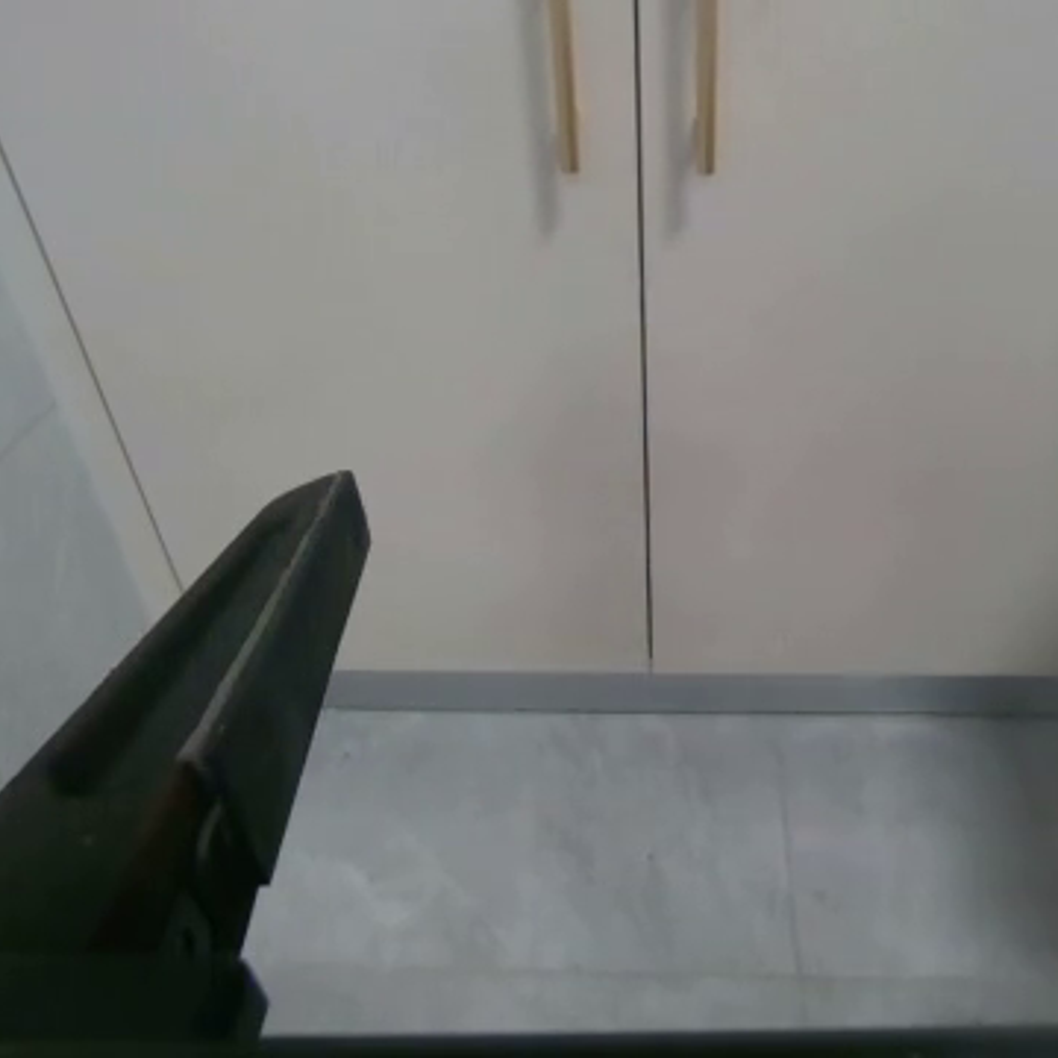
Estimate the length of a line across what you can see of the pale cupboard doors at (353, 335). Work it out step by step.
Actual size ≈ 39.8 cm
Opposite edges: (80, 335), (642, 335)
Size in pixels = 642 - 80 = 562 px
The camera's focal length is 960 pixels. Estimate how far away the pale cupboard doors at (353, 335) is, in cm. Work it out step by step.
Depth = focal length * actual size / size in pixels = 960 * 39.8 / 562 = 68.0 cm
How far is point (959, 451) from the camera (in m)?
0.727
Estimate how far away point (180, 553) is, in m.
0.808
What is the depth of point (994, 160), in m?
0.589
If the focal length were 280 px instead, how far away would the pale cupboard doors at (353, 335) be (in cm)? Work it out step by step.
Depth = focal length * actual size / size in pixels = 280 * 39.8 / 562 = 19.8 cm
